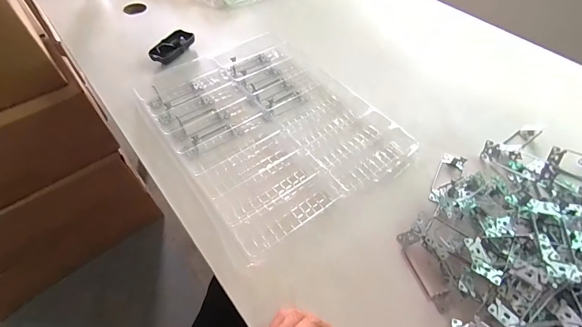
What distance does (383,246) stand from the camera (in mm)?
415

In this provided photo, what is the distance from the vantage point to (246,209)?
0.440m

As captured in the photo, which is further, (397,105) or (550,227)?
(397,105)

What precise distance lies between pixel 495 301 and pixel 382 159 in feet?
0.784

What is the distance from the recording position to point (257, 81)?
60.1cm

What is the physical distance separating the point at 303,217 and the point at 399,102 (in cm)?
32.3

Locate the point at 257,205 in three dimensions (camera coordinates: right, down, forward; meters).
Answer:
(-0.051, 0.063, 0.446)

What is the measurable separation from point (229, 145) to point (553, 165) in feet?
1.787

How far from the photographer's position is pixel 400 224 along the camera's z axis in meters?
0.428

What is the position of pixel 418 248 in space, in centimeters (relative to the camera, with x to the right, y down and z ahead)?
(17.8, 11.9, 40.9)

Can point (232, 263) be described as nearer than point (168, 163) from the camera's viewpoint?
Yes

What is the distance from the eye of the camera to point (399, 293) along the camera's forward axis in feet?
1.224

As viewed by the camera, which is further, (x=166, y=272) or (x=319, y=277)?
(x=166, y=272)

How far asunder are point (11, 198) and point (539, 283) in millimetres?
1077

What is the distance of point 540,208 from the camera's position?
391mm

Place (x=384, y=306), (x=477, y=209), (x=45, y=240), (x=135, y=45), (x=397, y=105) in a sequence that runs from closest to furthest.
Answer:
(x=384, y=306), (x=477, y=209), (x=397, y=105), (x=135, y=45), (x=45, y=240)

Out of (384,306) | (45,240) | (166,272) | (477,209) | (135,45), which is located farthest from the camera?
(166,272)

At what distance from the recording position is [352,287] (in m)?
0.383

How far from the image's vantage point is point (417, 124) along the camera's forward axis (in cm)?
56.5

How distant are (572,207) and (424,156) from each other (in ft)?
0.666

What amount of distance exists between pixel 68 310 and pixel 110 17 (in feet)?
3.374

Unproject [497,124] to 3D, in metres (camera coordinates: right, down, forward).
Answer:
(0.392, -0.075, 0.556)

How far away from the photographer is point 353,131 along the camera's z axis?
0.530m
